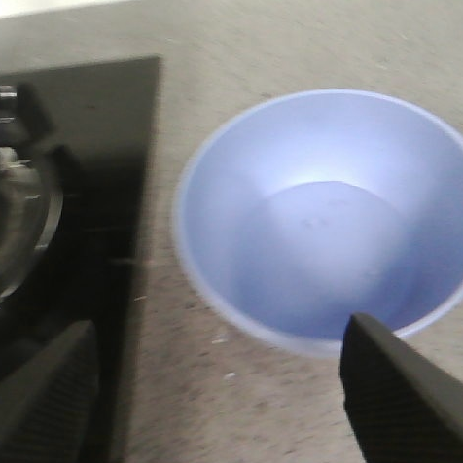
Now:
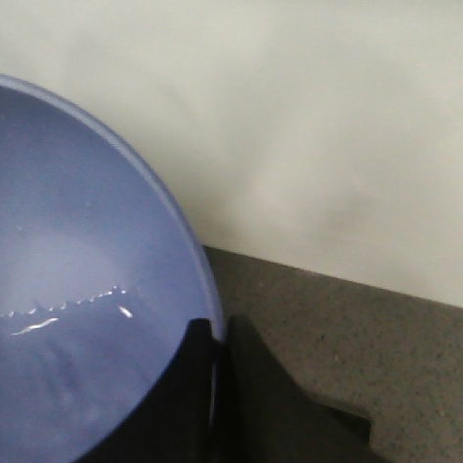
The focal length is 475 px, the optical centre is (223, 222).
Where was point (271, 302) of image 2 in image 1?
[79, 31]
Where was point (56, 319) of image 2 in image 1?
out of view
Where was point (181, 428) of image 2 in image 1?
on the gripper
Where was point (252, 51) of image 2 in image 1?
out of view
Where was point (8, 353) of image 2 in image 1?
out of view
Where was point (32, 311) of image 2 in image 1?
out of view
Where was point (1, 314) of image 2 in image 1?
out of view
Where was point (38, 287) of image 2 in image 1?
out of view
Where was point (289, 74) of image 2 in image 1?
out of view
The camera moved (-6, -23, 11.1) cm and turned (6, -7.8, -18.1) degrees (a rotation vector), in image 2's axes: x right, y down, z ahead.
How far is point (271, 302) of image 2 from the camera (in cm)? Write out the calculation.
Match in image 1: (79, 31)
Lens distortion: small
Without the rotation = (79, 31) rotated by (-6, 7.8, 18.1) degrees = (205, 67)
Parallax in y = 67 - 302 = -235 px
Pixels from centre = 67 - 222 = -155 px
Depth = (focal length * move down - pixels from centre * move ahead) / parallax = (475 * (-23) - (-155) * 11.1) / (-235) = (-10925 - (-1720.5)) / (-235) = -9204.5 / (-235) = 39.2 cm
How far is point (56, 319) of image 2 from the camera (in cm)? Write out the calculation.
Match in image 1: out of view, so can't triangulate
Depth ≈ 17.5 cm
